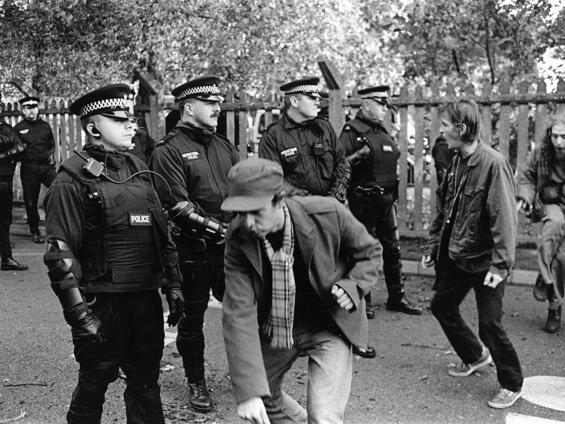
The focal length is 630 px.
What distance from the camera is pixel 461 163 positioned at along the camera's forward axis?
182 inches

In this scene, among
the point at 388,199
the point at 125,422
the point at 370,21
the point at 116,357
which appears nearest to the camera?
the point at 116,357

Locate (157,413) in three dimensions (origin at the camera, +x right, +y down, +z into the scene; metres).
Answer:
(-0.68, 1.10, 3.46)

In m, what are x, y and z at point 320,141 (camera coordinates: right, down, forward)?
(0.35, -0.65, 5.83)

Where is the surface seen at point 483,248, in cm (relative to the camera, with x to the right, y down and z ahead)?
(141, 26, 441)

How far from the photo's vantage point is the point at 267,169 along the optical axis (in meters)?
2.59

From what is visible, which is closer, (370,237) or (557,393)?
(370,237)

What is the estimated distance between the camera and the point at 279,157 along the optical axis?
5.68 metres

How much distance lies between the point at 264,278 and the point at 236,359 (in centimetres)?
38

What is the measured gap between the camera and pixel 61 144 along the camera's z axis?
11.3m

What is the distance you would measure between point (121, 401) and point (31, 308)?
2.66 meters

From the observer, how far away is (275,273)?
9.04ft

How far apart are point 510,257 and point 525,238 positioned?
3.84m

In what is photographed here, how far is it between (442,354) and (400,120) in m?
3.68

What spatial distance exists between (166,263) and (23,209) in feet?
29.2

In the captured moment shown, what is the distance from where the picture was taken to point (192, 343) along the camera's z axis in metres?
4.31

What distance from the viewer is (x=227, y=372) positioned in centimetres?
493

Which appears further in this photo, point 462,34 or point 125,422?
point 462,34

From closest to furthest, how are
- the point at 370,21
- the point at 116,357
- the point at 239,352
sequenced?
1. the point at 239,352
2. the point at 116,357
3. the point at 370,21

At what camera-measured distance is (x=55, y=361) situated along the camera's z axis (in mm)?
5002

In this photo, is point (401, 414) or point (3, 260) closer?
point (401, 414)

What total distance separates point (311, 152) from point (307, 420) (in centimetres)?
323

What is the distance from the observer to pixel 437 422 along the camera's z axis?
4.08 metres
